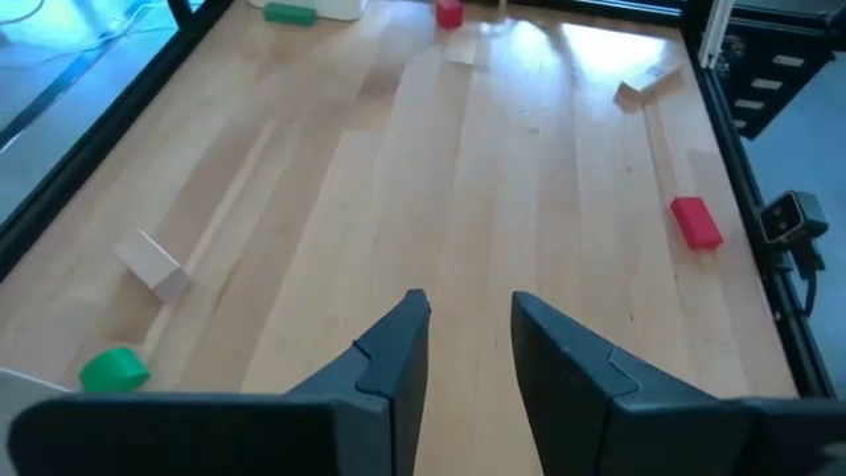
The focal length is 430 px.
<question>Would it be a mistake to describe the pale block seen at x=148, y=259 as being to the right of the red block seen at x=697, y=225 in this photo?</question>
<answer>yes</answer>
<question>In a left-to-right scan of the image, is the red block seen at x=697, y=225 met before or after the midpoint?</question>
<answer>after</answer>
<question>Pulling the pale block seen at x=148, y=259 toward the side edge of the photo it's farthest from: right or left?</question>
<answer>right</answer>
